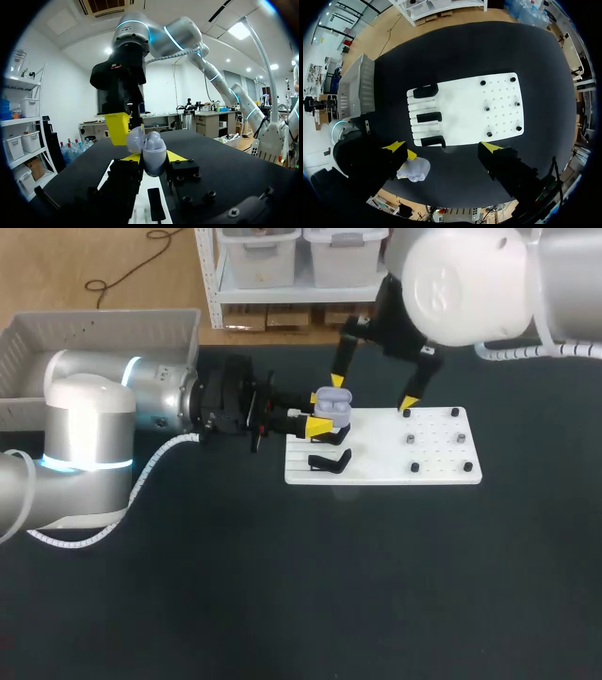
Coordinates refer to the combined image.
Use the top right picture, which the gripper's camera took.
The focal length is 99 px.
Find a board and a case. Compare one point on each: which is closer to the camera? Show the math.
Board: pixel (462, 109), depth ≈ 22.5 cm
Case: pixel (414, 169), depth ≈ 9.3 cm
Comparison: 9.3 < 22.5
Closer: case
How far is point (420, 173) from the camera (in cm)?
9.8
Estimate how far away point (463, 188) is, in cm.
23.9
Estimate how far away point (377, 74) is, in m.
0.293
